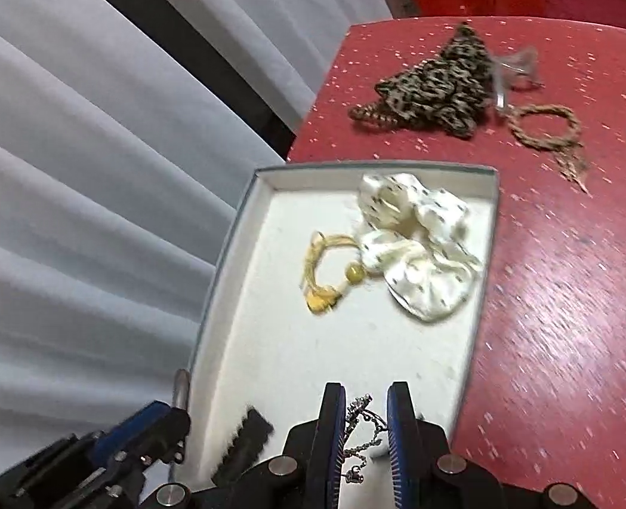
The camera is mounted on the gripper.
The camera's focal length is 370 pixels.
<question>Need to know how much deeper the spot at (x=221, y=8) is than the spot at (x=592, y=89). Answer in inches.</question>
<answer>8.2 in</answer>
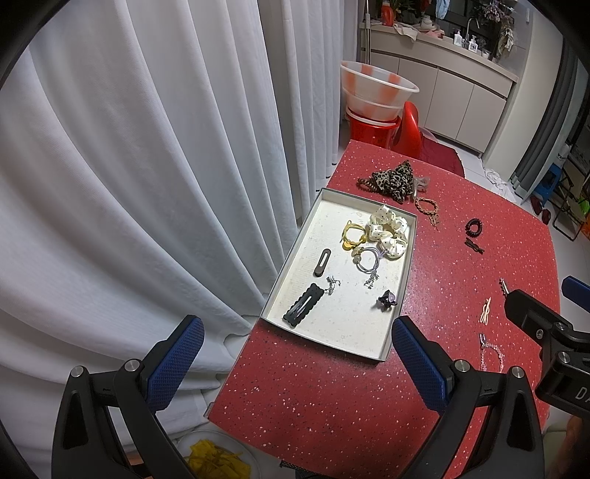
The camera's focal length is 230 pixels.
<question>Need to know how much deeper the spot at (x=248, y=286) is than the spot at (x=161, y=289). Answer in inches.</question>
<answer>9.6 in</answer>
